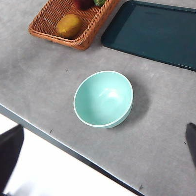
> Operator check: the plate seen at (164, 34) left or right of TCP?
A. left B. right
B
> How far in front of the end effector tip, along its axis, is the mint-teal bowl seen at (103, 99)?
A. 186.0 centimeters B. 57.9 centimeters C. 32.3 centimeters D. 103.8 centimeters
C
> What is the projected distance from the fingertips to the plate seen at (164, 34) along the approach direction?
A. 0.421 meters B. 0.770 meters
A
